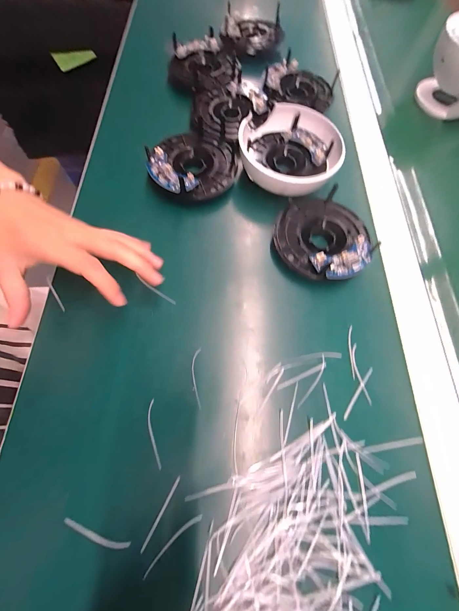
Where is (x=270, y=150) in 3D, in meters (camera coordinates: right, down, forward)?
(0.051, -0.193, 0.309)

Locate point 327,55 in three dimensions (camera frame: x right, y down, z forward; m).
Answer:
(0.245, -0.627, 0.625)

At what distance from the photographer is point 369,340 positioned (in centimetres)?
23.9

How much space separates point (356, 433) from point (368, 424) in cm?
1.4

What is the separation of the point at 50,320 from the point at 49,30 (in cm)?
82.4

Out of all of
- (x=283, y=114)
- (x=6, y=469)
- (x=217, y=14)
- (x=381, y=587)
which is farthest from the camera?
(x=217, y=14)

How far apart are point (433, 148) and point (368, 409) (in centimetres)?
50.3

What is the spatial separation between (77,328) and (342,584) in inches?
12.07

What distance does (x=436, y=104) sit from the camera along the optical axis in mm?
389

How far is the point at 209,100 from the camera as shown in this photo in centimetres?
33.4

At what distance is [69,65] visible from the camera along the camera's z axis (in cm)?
67.7

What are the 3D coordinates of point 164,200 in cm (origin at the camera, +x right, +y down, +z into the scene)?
(-7.6, -12.2, 29.0)

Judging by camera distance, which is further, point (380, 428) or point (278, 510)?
point (380, 428)

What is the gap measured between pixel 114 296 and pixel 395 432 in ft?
0.861

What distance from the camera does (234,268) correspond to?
10.34 inches

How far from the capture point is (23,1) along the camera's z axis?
57.5 centimetres

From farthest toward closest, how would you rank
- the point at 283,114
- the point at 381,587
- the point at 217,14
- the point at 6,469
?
the point at 217,14 > the point at 283,114 > the point at 6,469 > the point at 381,587

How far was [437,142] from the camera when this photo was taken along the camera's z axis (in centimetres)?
43.8

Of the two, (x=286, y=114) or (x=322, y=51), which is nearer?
(x=286, y=114)

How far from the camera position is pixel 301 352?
0.235 metres

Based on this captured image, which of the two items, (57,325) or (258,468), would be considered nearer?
(258,468)

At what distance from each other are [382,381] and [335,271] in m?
0.109

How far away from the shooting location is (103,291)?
19.9 cm
